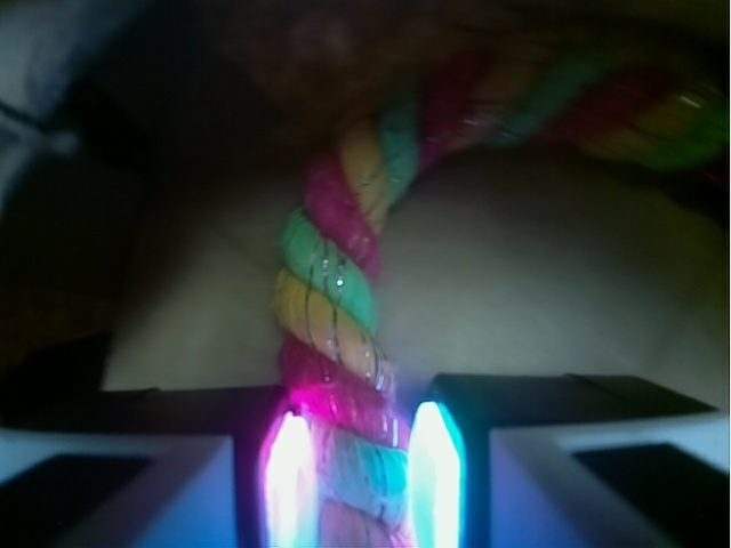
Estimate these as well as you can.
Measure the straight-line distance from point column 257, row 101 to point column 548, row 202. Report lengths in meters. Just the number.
0.062
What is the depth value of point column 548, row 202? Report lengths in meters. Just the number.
0.069
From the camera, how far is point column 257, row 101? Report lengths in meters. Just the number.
0.078
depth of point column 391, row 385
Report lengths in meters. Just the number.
0.065
